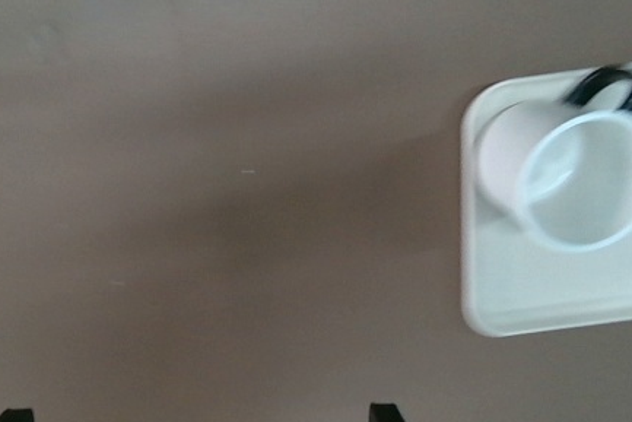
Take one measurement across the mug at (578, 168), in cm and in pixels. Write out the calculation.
Actual span ≈ 11.8 cm
Endpoints: (549, 101), (611, 244)
Span in the image = √((611 − 549)² + (244 − 101)²) = 156 px
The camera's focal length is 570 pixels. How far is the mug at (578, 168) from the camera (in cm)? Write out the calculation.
Distance from the camera = focal length × actual span / span in the image = 570 × 11.8 / 156 = 43.1 cm
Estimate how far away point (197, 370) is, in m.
0.501
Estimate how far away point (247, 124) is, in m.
0.435
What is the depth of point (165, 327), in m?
0.487
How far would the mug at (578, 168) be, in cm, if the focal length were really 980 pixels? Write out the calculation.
Distance from the camera = focal length × actual span / span in the image = 980 × 11.8 / 156 = 74.1 cm
